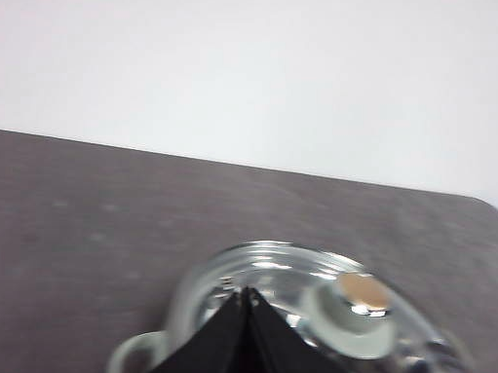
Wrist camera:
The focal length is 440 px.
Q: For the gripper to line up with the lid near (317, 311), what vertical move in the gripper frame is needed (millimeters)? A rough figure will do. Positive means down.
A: +99
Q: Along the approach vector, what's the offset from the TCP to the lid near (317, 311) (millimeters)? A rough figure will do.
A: 149
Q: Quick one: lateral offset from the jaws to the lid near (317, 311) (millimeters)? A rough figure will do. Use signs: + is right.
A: +49
